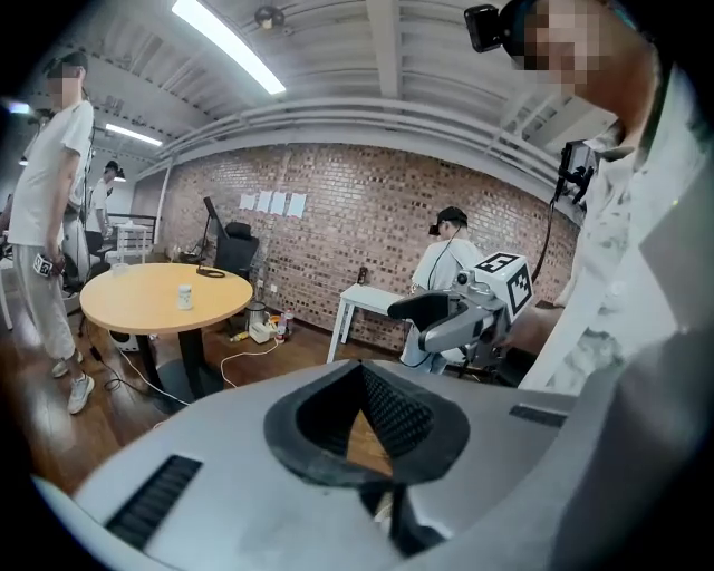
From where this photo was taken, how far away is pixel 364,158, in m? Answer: approx. 1.715m
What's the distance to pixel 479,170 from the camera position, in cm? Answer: approx. 147.2cm
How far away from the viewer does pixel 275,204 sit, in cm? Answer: approx. 201.2cm
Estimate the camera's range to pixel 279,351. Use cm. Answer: approx. 157.4cm
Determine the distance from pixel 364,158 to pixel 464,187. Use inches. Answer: approx. 46.9in
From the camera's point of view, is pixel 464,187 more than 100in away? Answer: no
